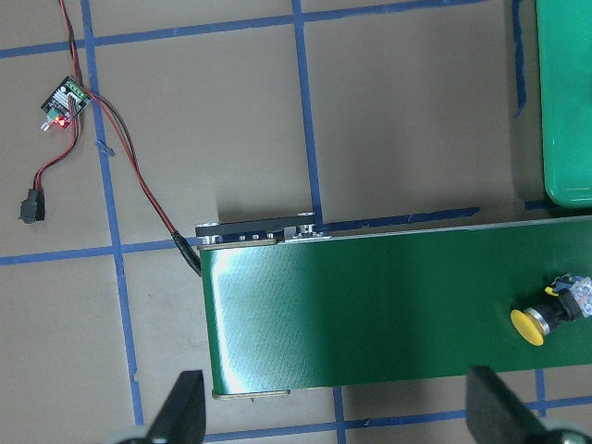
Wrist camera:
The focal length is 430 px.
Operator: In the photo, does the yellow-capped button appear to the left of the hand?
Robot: No.
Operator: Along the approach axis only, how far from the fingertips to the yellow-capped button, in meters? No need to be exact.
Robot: 0.25
